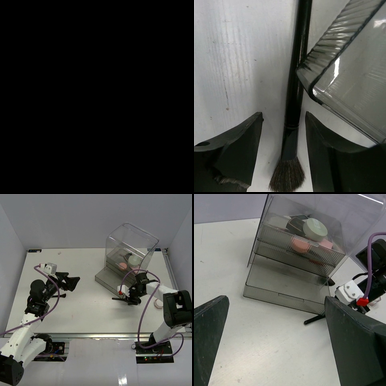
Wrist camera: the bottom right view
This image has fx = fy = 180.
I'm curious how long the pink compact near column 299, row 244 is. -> 48 mm
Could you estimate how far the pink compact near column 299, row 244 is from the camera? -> 470 mm
